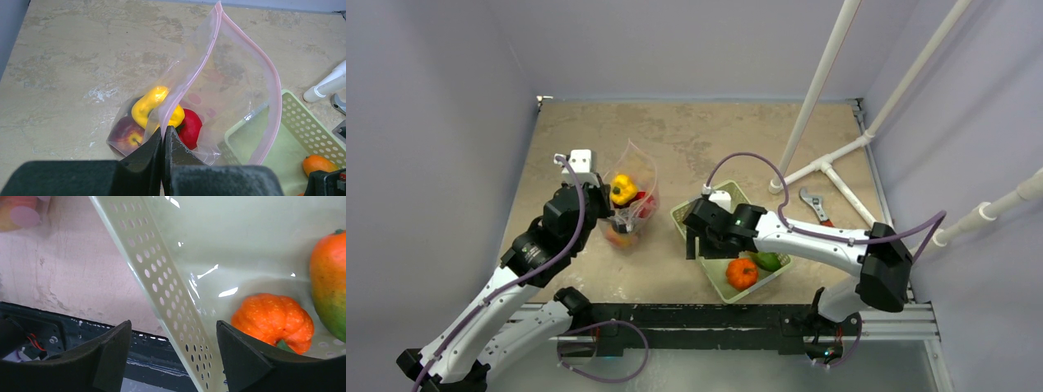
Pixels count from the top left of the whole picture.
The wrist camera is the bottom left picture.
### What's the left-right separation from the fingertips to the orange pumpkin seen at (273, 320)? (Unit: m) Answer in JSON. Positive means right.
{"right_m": 0.095}

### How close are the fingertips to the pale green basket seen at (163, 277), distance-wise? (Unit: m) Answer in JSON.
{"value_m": 0.059}

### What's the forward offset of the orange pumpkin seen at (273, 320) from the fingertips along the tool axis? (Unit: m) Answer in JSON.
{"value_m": 0.016}

